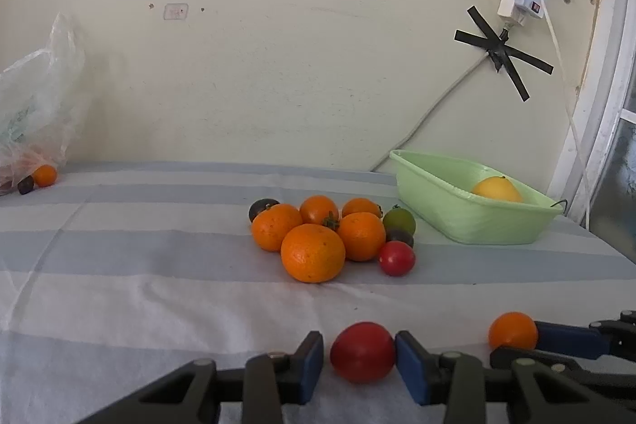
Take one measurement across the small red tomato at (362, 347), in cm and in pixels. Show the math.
Real size ≈ 2.8 cm
Endpoints: (362, 321), (362, 383)
Size in the image = 383 − 321 = 62 px
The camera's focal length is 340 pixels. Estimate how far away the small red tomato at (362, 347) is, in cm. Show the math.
Distance from the camera = focal length × real size / size in the image = 340 × 2.8 / 62 = 15.4 cm
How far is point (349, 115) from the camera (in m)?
0.468
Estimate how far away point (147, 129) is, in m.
0.379
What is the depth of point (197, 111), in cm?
39.4
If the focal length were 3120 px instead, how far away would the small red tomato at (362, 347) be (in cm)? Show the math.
Distance from the camera = focal length × real size / size in the image = 3120 × 2.8 / 62 = 140.9 cm
